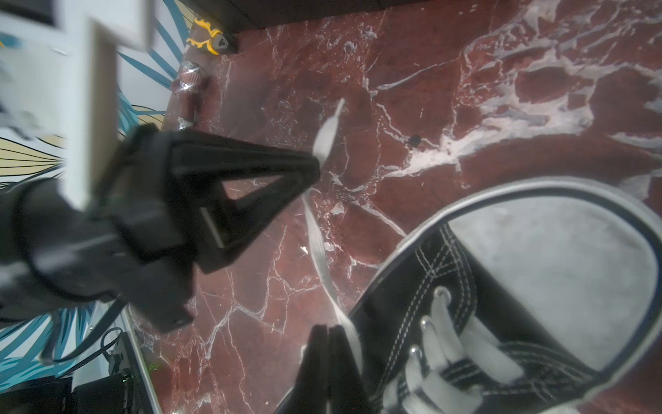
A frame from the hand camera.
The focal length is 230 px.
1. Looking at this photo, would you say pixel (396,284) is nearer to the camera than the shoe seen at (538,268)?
No.
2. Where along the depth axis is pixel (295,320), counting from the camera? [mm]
212 millimetres.
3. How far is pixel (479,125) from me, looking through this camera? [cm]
14.9 centimetres.
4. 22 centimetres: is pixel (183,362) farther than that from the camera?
Yes.
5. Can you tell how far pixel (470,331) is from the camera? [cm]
10.4 centimetres.
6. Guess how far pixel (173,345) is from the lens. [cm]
32.9 centimetres.
